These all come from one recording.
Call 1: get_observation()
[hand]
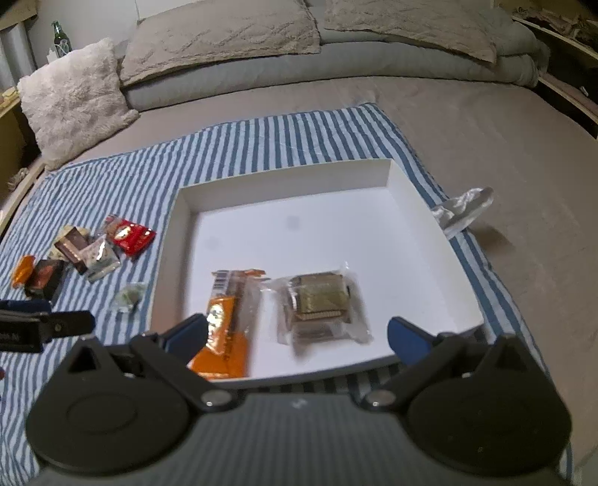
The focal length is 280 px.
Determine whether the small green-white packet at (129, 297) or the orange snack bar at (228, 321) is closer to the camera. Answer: the orange snack bar
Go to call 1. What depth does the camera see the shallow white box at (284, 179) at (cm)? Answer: 39.3 cm
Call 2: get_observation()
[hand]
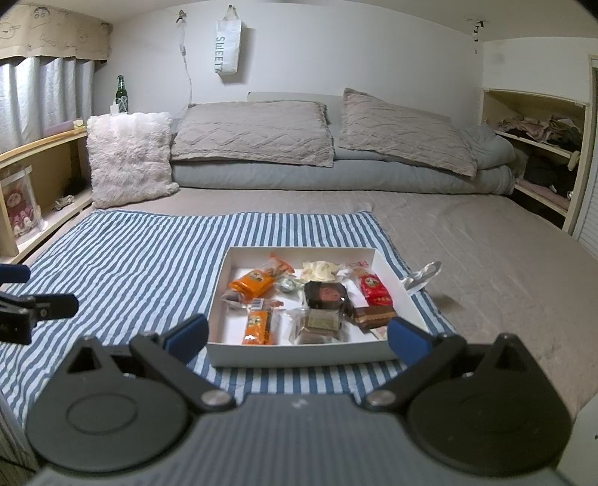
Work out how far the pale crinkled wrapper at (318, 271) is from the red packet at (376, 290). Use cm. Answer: 12.1 cm
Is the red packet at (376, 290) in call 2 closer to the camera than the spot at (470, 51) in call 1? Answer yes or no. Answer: yes
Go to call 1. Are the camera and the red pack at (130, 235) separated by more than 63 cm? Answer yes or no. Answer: no
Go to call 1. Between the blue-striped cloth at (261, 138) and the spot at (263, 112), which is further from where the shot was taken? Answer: the spot at (263, 112)
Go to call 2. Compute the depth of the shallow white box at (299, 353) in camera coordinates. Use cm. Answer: 35.3 cm
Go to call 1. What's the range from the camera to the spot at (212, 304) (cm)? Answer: 27.3 cm
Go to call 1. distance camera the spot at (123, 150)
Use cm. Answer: 62.2 cm
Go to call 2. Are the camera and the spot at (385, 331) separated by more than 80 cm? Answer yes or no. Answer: no
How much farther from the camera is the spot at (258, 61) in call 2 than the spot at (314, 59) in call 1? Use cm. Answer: 43.5 cm
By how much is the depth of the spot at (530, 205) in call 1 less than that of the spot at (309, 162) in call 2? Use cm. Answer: 75.0 cm
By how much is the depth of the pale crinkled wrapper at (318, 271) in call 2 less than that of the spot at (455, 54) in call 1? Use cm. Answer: 17.8 cm
